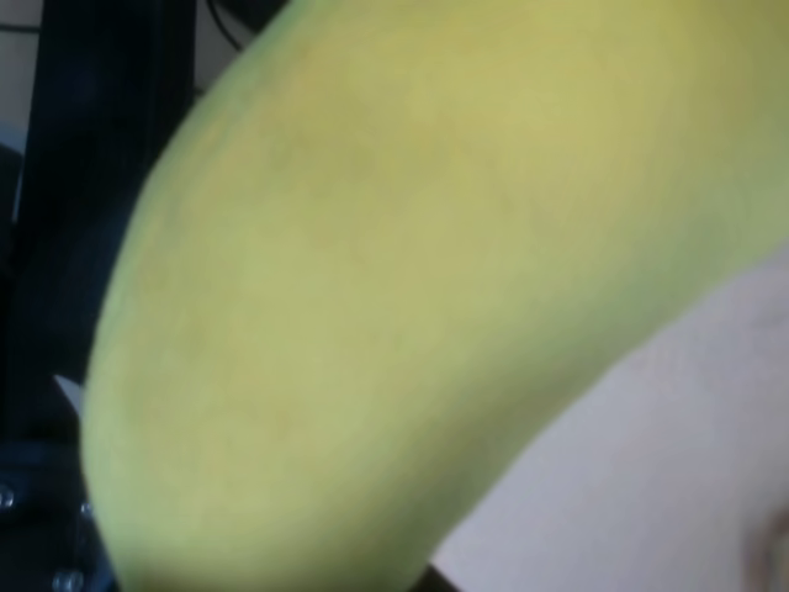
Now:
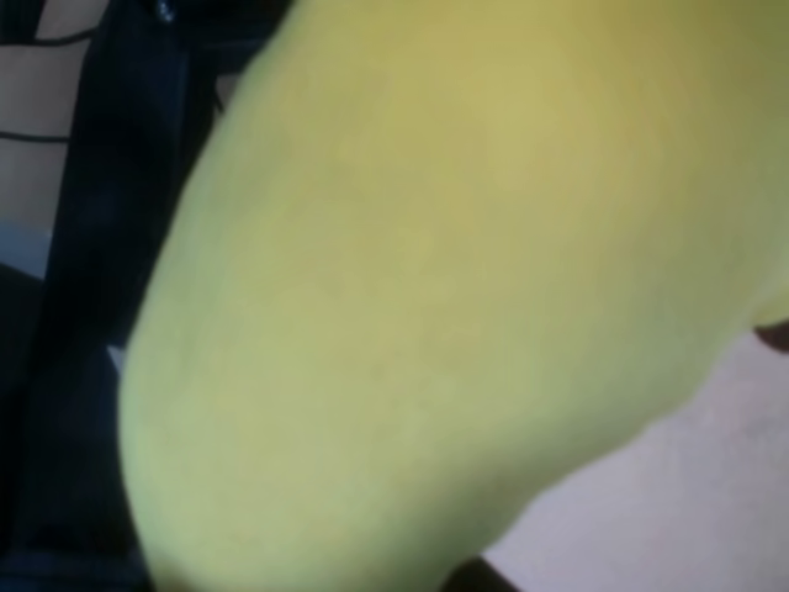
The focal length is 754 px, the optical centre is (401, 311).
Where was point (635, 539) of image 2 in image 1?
[681, 425]
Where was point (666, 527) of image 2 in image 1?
[714, 414]
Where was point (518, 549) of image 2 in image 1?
[557, 432]
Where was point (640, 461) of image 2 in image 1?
[692, 347]
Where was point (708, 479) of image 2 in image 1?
[763, 366]
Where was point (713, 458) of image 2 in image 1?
[771, 345]
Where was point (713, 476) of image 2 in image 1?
[769, 364]
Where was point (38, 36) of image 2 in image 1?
out of view
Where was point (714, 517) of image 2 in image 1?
[767, 405]
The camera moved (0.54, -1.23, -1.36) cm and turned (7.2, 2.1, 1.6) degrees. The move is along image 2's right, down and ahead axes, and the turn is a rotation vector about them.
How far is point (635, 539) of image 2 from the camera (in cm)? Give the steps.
In image 1: (681, 425)
Lens distortion: small
With the camera's turn undone = (681, 425) rotated by (-7.2, -2.1, -1.6) degrees = (661, 514)
Shift in x = 661 - 635 = 26 px
Pixels from centre = 661 - 401 = 260 px
Depth = (focal length * move right - pixels from centre * move ahead) / shift = (754 * 0.54 - 260 * (-1.36)) / 26 = (407.16 - (-353.6)) / 26 = 760.76 / 26 = 29.3 cm
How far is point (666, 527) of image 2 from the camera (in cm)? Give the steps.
In image 1: (714, 414)
Lens distortion: small
With the camera's turn undone = (714, 414) rotated by (-7.2, -2.1, -1.6) degrees = (693, 502)
Shift in x = 693 - 666 = 27 px
Pixels from centre = 693 - 401 = 292 px
Depth = (focal length * move right - pixels from centre * move ahead) / shift = (754 * 0.54 - 292 * (-1.36)) / 27 = (407.16 - (-397.12)) / 27 = 804.28 / 27 = 29.8 cm
